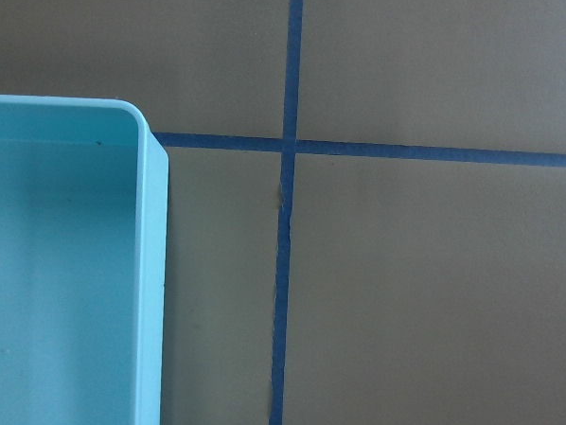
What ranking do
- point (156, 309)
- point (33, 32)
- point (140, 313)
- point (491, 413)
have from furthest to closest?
point (491, 413), point (33, 32), point (156, 309), point (140, 313)

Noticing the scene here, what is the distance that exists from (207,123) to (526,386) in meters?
0.325

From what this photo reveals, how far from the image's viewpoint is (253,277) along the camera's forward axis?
0.333 m

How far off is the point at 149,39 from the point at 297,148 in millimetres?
136

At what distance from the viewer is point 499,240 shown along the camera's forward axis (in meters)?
0.342

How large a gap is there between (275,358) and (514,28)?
317mm

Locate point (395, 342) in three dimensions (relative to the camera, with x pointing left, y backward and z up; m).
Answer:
(-0.087, -0.339, -0.101)

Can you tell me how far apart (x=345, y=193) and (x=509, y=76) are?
6.25 inches

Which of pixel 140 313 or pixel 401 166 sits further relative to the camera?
pixel 401 166

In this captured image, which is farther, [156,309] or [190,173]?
[190,173]

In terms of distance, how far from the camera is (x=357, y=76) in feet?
1.097

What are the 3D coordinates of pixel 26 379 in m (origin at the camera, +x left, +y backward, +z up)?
(0.188, -0.321, -0.122)

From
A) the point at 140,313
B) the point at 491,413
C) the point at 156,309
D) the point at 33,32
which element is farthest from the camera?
the point at 491,413

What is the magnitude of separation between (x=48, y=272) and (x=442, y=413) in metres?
0.319

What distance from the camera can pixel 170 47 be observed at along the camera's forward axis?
1.073ft

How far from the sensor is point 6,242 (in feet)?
1.049

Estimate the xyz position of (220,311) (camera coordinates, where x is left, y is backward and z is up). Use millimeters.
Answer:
(48, -332, -75)

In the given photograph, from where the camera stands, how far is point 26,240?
1.051 feet

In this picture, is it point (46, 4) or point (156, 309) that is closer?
point (156, 309)

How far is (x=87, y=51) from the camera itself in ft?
1.063

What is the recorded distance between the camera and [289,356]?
0.336 metres

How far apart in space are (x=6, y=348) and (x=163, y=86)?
224 mm

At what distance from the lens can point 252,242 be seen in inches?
13.10
